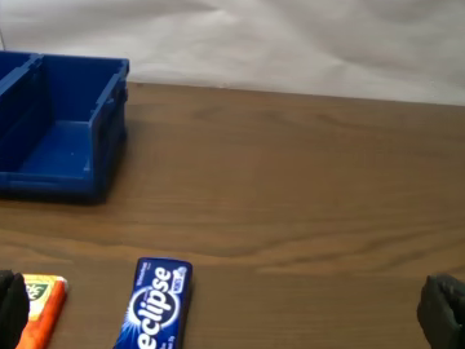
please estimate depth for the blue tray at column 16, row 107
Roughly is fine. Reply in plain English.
The blue tray at column 16, row 107 has a depth from the camera of 391mm.
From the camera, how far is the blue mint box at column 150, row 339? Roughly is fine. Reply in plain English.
The picture puts the blue mint box at column 150, row 339 at a depth of 240mm.
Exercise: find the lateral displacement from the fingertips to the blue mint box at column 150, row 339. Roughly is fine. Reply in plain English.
Taken left-right from the claw, the blue mint box at column 150, row 339 is located 46mm left.
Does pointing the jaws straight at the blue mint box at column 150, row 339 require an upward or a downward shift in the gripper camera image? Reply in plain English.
Judging by the wrist camera, the tool tip reaches alignment with the blue mint box at column 150, row 339 by moving down.
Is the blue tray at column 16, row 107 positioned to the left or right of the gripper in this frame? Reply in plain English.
In the photo, the blue tray at column 16, row 107 is found to the left of the gripper.
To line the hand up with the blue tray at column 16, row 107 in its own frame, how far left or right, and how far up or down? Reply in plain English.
The sideways and vertical offset from the gripper's axis to the blue tray at column 16, row 107 is 202mm left and 82mm down.
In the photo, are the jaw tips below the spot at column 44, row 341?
No.
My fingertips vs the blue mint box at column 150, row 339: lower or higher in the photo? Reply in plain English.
In the photo, the fingertips appear higher than the blue mint box at column 150, row 339.
